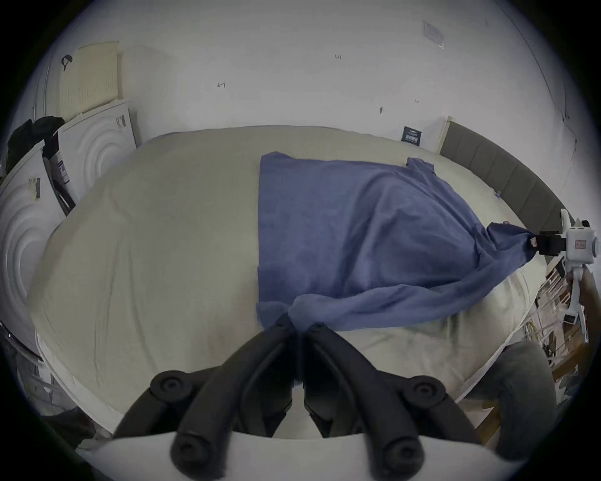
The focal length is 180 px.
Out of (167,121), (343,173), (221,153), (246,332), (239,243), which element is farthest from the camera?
(167,121)

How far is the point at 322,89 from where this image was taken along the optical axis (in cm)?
76.6

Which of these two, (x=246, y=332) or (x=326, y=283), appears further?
(x=326, y=283)

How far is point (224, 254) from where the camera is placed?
0.218 metres

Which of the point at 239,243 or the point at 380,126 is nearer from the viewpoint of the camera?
the point at 239,243

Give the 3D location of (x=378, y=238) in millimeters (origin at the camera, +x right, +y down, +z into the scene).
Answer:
(117, -4, 251)

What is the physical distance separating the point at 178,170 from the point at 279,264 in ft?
1.335

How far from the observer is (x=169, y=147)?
54.5 cm

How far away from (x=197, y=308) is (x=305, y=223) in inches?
7.37

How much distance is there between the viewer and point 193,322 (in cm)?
15.6

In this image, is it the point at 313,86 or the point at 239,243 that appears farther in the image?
the point at 313,86

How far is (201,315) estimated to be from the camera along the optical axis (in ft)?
0.533

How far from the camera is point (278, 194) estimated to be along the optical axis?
0.309 m

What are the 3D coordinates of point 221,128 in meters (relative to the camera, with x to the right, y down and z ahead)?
(-0.450, -0.637, 0.811)

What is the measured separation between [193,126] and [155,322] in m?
1.133

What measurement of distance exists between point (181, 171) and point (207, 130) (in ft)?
2.131

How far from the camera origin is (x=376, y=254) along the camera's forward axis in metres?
0.233

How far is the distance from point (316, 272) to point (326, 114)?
104.2 centimetres

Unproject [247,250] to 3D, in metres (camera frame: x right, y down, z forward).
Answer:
(-0.069, 0.012, 0.225)

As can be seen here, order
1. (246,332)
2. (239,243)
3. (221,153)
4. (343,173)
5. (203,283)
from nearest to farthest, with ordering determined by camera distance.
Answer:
(246,332) < (203,283) < (239,243) < (343,173) < (221,153)

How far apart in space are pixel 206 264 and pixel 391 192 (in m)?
0.361

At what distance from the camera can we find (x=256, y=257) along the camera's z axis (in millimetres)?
219

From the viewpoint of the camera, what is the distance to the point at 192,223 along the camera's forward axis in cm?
25.0
